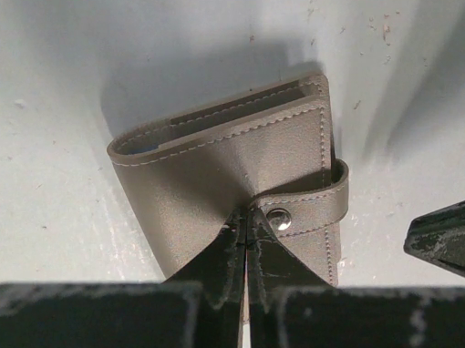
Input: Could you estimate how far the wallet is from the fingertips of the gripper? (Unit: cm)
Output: The fingertips are 3.0 cm from the wallet.
